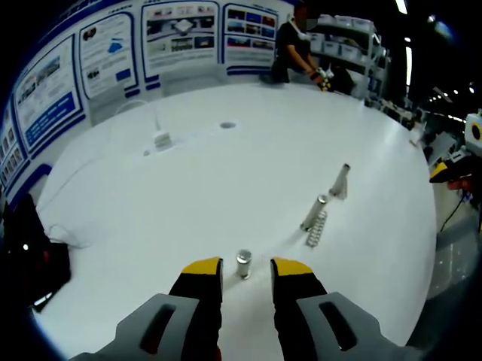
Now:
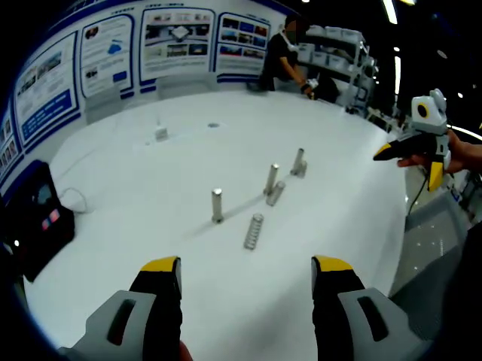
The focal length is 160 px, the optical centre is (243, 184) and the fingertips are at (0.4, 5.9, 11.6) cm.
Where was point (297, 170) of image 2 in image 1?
[339, 190]
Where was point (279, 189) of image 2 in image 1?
[321, 220]
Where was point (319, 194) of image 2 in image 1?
[364, 221]
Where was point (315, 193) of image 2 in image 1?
[360, 221]
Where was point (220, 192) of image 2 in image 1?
[247, 261]
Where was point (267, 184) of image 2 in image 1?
[307, 219]
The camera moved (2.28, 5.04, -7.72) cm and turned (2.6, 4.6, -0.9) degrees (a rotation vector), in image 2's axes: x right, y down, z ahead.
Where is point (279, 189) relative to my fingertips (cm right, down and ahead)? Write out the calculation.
Same point in image 1: (321, 220)
Lens distortion: too large to triangulate
Depth: about 27.3 cm
Right of the camera: about 6.3 cm
Down from the camera: about 0.9 cm
Offset = (right, down, depth) - fingertips = (6.3, 0.9, 27.3) - (0.4, 5.9, 11.6) = (5.9, -5.0, 15.7) cm
Between the fingers? no
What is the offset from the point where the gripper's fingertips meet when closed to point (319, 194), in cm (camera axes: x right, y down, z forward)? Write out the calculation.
Same point in image 1: (364, 221)
Lens distortion: too large to triangulate
Depth: about 28.2 cm
Right of the camera: about 14.6 cm
Down from the camera: about 2.0 cm
Offset = (right, down, depth) - fingertips = (14.6, 2.0, 28.2) - (0.4, 5.9, 11.6) = (14.2, -3.9, 16.6) cm
Between the fingers? no
